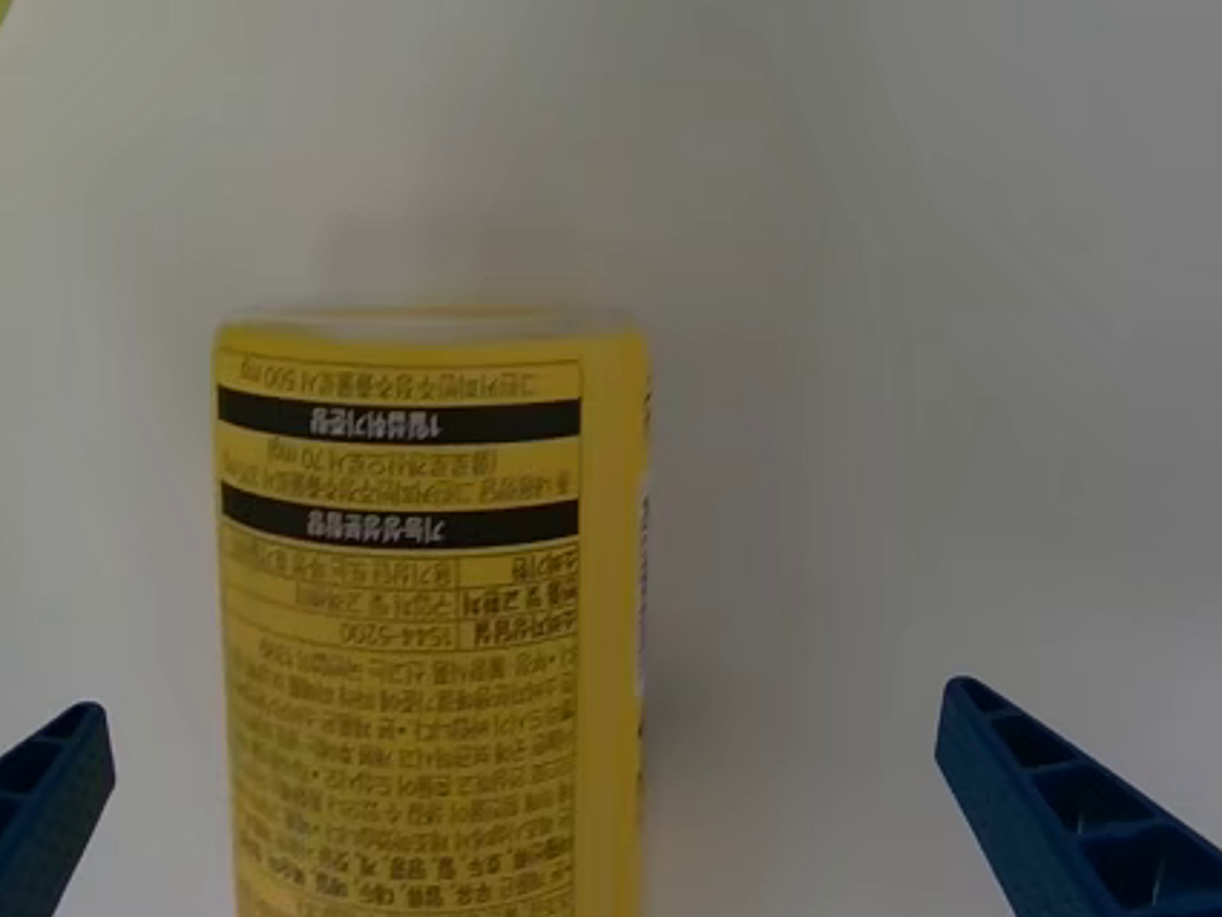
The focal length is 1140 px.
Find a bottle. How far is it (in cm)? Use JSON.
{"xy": [432, 829], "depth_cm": 14.6}
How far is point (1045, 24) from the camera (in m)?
0.16
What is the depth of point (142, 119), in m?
0.22
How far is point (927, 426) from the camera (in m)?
0.17
